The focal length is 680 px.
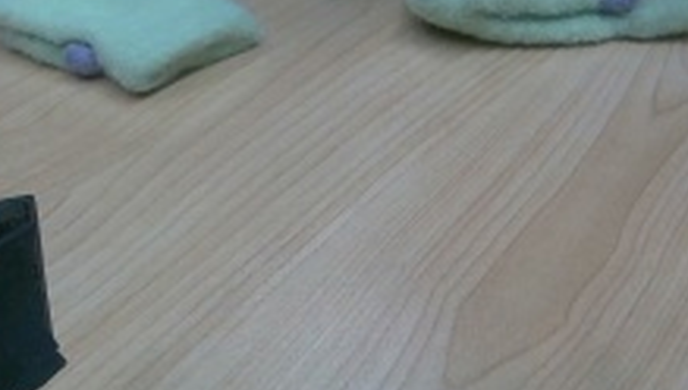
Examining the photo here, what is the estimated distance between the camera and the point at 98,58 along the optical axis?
10.09 inches

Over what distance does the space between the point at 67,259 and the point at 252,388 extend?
0.071 m

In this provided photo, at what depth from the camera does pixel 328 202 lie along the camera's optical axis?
0.199 m

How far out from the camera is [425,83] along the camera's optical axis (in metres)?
0.249

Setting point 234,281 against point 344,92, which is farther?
point 344,92

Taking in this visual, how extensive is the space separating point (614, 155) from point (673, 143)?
0.066 ft

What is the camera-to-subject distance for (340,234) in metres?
0.189

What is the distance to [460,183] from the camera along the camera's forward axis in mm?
203

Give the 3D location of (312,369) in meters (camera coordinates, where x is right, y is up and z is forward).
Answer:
(-0.007, -0.040, 0.154)

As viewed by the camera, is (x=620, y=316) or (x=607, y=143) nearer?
(x=620, y=316)

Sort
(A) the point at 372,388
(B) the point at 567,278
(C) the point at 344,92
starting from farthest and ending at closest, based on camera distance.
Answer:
1. (C) the point at 344,92
2. (B) the point at 567,278
3. (A) the point at 372,388

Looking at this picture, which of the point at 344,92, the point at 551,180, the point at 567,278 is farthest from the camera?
the point at 344,92

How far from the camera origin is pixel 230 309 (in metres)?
0.169

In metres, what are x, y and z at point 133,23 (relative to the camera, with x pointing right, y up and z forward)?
(-0.082, 0.067, 0.262)

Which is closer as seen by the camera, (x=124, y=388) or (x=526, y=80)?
(x=124, y=388)

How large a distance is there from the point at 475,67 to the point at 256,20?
3.58 inches

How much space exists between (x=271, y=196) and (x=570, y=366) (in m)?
0.096

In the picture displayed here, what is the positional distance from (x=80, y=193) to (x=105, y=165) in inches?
0.59

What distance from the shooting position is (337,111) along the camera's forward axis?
237 mm

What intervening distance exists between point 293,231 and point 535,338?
7.0 cm

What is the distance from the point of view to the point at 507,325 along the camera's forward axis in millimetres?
161

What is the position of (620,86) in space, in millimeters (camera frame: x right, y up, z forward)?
(95, 37, 240)

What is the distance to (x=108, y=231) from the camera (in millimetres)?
194
